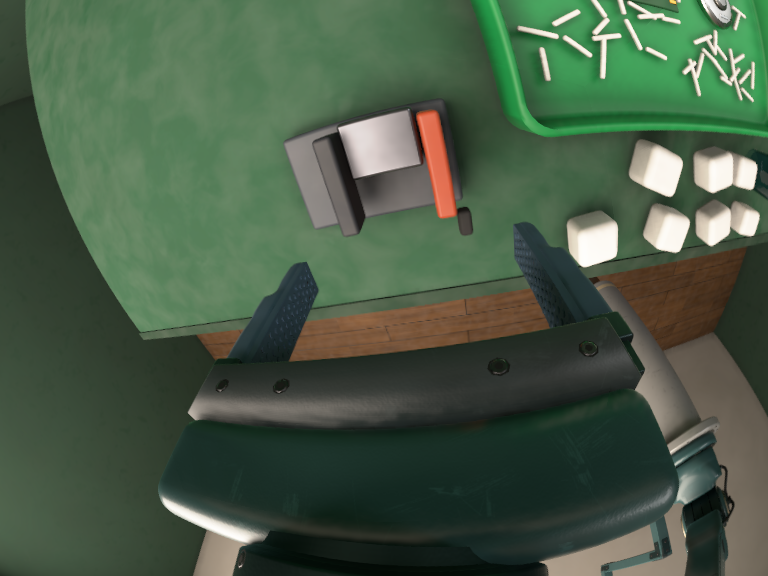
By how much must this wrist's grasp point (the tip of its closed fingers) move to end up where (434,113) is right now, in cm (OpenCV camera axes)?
(1.8, -9.2, 0.8)

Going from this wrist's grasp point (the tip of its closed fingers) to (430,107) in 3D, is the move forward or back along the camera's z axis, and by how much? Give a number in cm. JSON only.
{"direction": "forward", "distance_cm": 4.8}

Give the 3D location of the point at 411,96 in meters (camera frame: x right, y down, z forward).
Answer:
(0.023, -0.158, 0.210)

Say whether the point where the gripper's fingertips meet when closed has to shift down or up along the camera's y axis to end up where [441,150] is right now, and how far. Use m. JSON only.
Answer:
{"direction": "up", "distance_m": 0.072}

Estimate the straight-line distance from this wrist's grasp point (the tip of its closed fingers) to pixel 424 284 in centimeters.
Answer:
16.8

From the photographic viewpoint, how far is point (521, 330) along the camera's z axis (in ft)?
4.370

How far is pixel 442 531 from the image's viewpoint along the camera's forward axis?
3.3cm

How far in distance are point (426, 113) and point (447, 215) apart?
71 millimetres

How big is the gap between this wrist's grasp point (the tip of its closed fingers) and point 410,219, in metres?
0.134

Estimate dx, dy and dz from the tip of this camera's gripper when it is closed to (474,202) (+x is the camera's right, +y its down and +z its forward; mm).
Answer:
(71, -64, 108)

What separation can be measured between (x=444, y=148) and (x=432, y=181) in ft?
0.079

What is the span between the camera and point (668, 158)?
16.5 cm

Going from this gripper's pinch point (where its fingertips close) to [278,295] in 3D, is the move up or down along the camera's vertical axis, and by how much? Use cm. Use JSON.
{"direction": "down", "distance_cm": 1.9}

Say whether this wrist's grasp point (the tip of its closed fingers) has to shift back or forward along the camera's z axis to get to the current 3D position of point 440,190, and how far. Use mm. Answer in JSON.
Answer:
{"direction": "forward", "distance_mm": 37}

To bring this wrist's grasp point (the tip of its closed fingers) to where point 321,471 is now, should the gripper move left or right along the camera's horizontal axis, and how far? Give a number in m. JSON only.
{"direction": "left", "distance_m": 0.024}

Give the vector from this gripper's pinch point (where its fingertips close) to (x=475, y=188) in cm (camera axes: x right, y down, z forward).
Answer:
(7.0, -7.5, 10.0)

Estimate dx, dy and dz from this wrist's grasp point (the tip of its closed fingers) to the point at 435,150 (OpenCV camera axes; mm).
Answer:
(20, -72, 22)

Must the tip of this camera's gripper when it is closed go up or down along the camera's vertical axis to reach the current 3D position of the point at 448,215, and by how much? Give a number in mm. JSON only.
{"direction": "up", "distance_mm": 35}

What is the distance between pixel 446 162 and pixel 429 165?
1.1cm

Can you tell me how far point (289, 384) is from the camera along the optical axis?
0.220 feet
